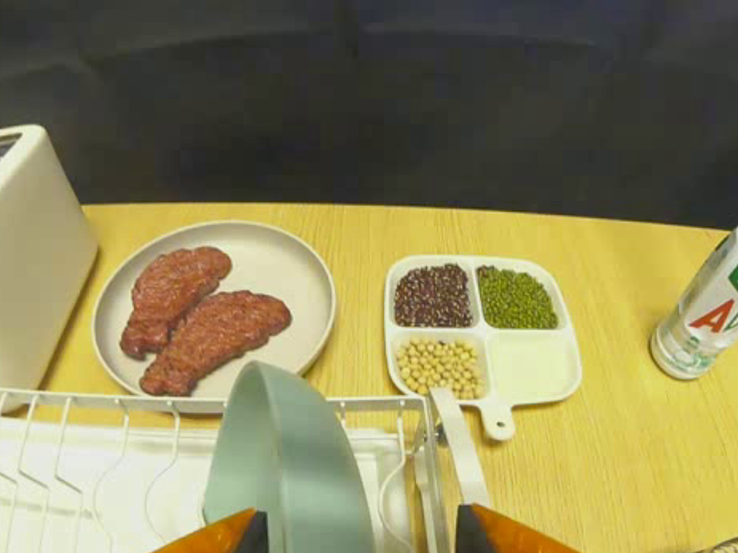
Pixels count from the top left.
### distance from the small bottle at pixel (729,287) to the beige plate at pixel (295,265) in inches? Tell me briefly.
Approximately 14.2 inches.

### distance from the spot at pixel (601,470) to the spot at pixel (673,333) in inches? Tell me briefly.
Approximately 5.8 inches.

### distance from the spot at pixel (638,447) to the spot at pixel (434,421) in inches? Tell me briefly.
Approximately 7.7 inches.

